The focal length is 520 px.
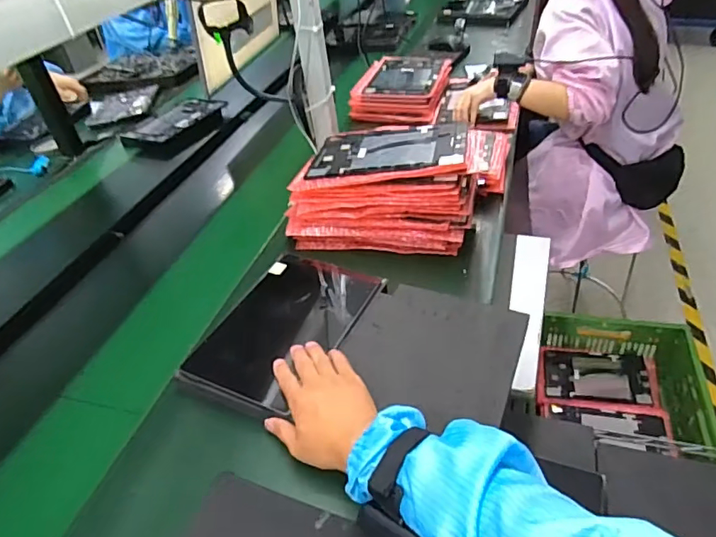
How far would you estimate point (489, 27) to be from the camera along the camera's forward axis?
1670 mm

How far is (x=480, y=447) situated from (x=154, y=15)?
76.19 inches

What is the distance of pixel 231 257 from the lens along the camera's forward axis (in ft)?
3.48

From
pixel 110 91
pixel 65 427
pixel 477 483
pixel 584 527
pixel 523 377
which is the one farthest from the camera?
pixel 110 91

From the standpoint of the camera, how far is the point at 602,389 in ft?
4.18

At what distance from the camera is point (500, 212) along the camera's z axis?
0.89 m

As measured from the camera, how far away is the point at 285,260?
0.80 metres

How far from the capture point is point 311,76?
951 millimetres

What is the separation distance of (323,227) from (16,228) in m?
0.73

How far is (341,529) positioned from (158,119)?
1.16m

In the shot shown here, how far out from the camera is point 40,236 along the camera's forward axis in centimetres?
112.3

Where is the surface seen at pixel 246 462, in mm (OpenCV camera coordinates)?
(-124, 214, 572)

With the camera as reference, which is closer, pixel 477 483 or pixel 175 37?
pixel 477 483

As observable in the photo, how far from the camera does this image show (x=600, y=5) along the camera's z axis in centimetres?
103.9

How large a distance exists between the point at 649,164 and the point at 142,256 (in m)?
1.17

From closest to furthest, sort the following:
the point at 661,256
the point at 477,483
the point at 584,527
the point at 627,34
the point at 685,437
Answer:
the point at 584,527 → the point at 477,483 → the point at 627,34 → the point at 685,437 → the point at 661,256

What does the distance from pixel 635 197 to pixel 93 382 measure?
4.010 ft

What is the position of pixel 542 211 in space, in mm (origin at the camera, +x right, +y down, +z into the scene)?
(476, -147, 1329)

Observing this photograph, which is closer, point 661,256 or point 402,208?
point 402,208

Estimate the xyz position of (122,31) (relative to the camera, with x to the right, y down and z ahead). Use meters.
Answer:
(-0.868, -0.875, 1.904)

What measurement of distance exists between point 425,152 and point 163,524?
1.948ft

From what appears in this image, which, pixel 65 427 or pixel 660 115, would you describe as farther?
pixel 660 115

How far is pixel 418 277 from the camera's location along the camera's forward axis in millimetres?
803
